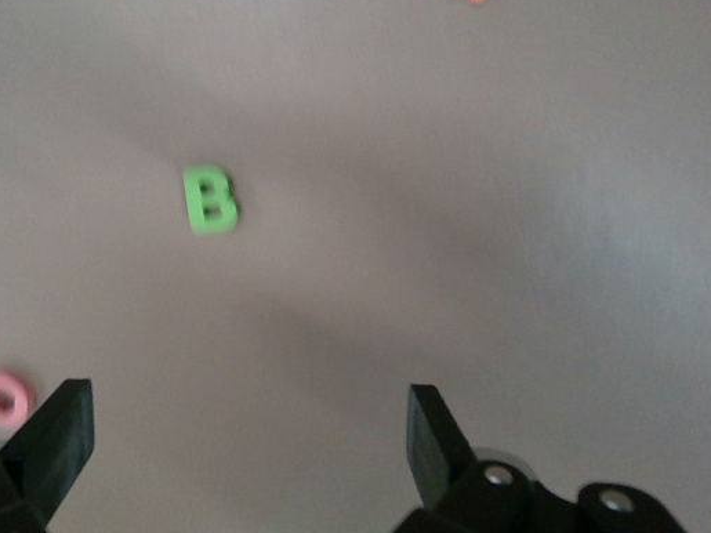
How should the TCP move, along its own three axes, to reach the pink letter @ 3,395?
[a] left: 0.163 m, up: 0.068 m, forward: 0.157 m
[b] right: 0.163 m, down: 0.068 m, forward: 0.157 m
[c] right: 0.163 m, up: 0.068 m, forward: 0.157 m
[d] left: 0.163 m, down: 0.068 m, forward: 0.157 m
d
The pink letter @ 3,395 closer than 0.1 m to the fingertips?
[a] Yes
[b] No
b
